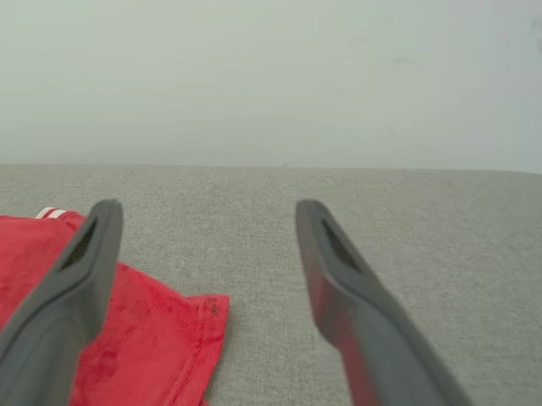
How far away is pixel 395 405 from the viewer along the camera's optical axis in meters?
0.067

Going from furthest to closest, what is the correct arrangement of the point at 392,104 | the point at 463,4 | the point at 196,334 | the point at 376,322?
the point at 392,104
the point at 463,4
the point at 196,334
the point at 376,322

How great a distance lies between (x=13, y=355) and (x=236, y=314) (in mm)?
226

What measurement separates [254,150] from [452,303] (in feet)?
1.278

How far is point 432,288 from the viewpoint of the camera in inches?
12.44

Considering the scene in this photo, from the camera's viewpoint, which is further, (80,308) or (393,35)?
(393,35)

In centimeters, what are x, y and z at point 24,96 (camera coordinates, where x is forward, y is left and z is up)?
(59.2, 36.5, 15.9)

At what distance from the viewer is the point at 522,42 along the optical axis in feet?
1.834

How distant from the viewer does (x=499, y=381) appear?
0.857 feet

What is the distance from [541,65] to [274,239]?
0.445 m

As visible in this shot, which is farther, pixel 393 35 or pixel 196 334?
pixel 393 35

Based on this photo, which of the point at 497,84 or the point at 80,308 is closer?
the point at 80,308

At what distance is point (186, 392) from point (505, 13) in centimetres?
55.1

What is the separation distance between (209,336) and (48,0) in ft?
1.663

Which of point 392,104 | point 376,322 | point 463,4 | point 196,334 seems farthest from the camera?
point 392,104

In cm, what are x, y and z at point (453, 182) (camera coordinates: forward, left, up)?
(45.4, -17.6, 2.0)

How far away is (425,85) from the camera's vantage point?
0.588 meters

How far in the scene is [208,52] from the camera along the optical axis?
0.563 meters

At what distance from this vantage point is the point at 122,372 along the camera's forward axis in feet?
0.778

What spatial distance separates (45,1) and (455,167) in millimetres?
606

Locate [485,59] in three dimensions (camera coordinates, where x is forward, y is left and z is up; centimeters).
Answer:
(57.0, -26.2, 17.9)

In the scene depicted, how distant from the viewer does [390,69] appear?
578 mm

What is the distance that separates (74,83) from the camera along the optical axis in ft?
1.908
